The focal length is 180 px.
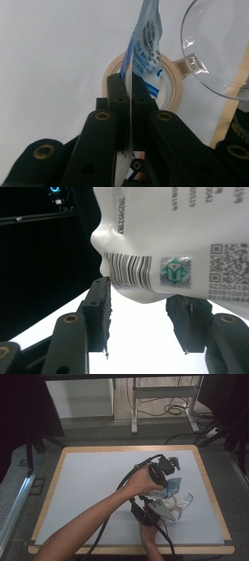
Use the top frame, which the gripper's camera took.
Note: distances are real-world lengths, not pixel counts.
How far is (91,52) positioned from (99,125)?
0.217 meters

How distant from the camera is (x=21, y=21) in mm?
266

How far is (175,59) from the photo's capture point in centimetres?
28.6

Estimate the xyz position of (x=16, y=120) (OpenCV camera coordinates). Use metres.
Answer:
(-0.162, 0.041, 0.257)

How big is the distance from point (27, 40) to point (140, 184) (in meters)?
0.254

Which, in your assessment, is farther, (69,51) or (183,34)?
(69,51)

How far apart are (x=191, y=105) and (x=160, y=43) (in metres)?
0.107

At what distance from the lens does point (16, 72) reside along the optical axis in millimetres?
261

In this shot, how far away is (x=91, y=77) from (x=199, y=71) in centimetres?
15.7

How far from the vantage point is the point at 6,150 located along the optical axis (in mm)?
253

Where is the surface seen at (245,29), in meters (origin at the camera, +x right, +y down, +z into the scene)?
(0.188, -0.100, 0.293)

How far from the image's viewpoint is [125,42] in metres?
0.276

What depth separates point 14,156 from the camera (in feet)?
0.833

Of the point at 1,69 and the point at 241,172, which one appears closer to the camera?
the point at 241,172

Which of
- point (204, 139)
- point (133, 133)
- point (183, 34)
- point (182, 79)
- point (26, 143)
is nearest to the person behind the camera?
point (133, 133)

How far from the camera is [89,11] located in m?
0.275

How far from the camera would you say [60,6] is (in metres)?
0.272

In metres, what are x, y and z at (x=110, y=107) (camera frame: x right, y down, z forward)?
(-0.007, 0.007, 0.086)

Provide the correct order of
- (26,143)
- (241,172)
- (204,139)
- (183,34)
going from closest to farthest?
(241,172) → (183,34) → (26,143) → (204,139)

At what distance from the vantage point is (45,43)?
10.50 inches

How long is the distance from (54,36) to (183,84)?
0.694 feet

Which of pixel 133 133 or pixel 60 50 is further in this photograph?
pixel 60 50

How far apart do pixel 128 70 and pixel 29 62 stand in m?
0.223
